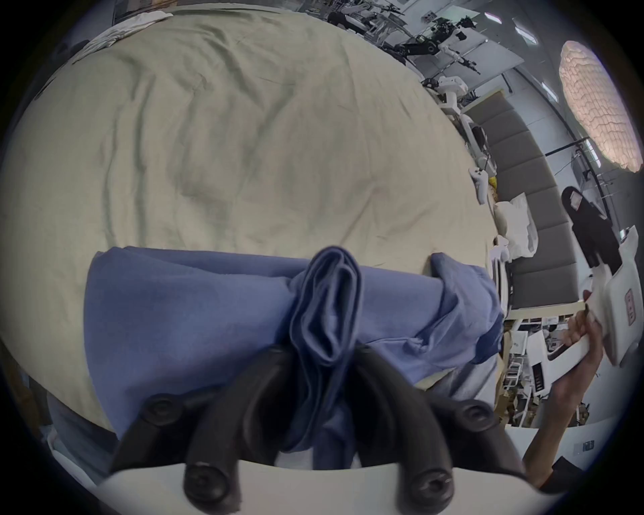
The point at (433, 271) closer than 50 cm to the lens? Return a boolean.
Answer:
true
Which of the two, the point at (378, 271) or the point at (308, 101), is further from the camera? Reply in plain English.
Answer:
Of the point at (378, 271) and the point at (308, 101), the camera is farther from the point at (308, 101).
camera to the point at (206, 129) distance pls
A rough figure will do. Reply in plain English.
Answer:
The distance from the camera to the point at (206, 129) comes out to 11 cm.
